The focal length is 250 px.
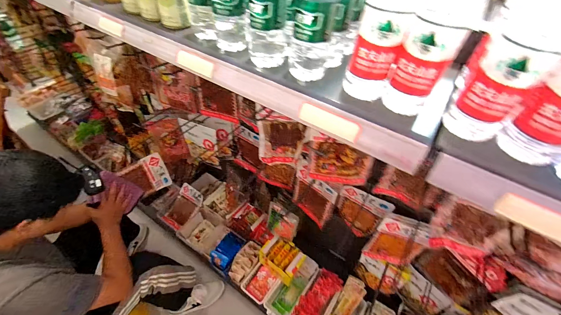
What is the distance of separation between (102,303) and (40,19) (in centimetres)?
167.1

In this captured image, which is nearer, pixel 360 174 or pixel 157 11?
pixel 157 11

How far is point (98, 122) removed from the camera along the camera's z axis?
1.633m

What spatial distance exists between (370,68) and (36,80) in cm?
272.0

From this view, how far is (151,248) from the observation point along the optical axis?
1.523 metres

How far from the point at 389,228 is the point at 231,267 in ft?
2.507

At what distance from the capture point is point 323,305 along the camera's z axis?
1.090 m

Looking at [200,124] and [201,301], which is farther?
[201,301]

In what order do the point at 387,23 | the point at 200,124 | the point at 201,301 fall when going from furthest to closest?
1. the point at 201,301
2. the point at 200,124
3. the point at 387,23

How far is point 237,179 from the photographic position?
51.52 inches

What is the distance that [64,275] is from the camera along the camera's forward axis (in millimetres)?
684

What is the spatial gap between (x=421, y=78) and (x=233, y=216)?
1187mm

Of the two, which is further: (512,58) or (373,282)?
(373,282)

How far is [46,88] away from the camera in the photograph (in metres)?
1.952

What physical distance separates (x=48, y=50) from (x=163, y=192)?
1.053 m

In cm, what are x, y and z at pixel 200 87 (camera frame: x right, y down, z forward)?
(-27.6, -24.2, 86.1)

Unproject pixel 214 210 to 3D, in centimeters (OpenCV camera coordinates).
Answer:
(-36.5, 29.5, 137.6)

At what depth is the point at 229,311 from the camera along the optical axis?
5.905 feet

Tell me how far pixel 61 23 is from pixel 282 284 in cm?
178.3

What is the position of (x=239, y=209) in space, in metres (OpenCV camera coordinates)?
(-0.222, 0.277, 1.336)

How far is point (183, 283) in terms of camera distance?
1079 millimetres

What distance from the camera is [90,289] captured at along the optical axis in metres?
0.743

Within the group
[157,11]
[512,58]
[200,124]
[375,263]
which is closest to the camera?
[512,58]
